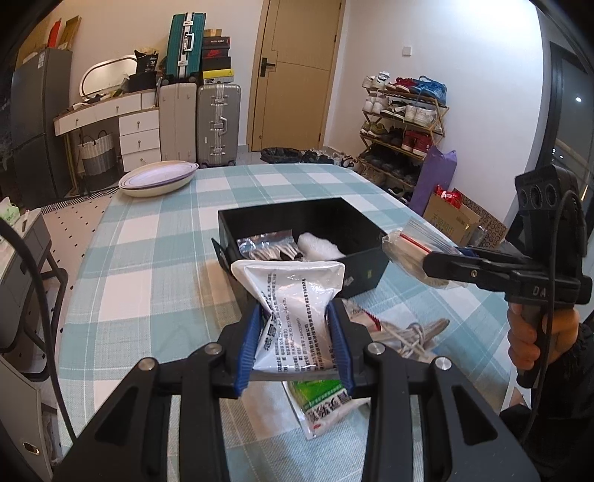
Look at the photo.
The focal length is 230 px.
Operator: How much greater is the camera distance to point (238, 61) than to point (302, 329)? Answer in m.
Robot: 1.51 m
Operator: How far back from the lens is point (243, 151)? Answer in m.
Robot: 2.27 m
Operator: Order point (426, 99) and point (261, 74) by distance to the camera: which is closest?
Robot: Point (426, 99)
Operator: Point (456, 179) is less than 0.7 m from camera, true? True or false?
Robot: False
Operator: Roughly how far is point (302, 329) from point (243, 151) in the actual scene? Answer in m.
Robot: 2.47 m
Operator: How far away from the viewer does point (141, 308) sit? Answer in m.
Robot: 0.21 m
